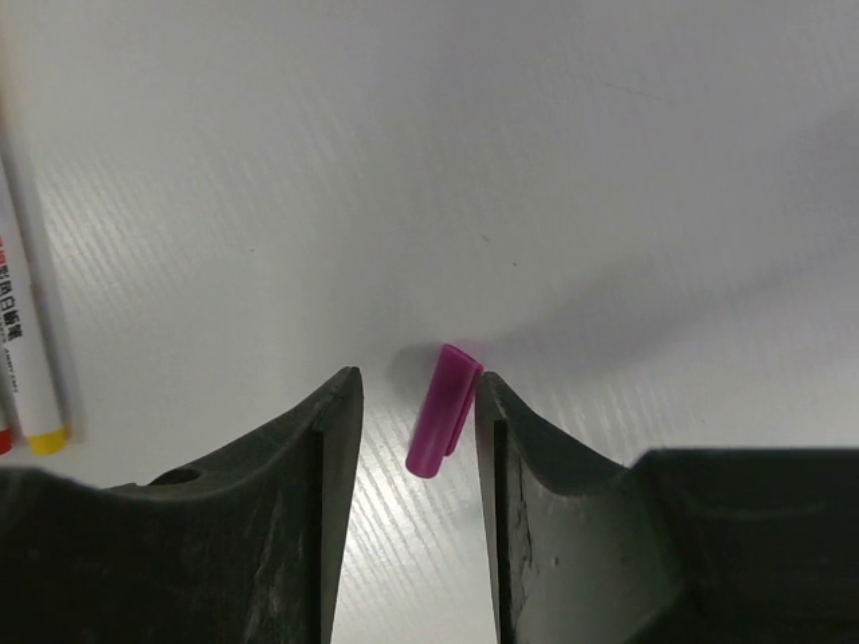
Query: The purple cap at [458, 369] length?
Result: about 4.1 cm
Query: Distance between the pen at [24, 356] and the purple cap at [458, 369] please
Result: about 13.3 cm
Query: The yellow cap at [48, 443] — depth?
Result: about 16.3 cm
